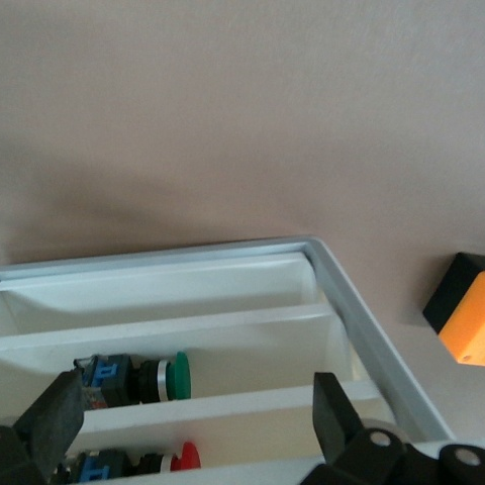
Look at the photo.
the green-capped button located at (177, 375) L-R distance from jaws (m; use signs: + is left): +0.019
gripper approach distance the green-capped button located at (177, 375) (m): 0.083
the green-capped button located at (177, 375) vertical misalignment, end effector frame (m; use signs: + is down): +0.027
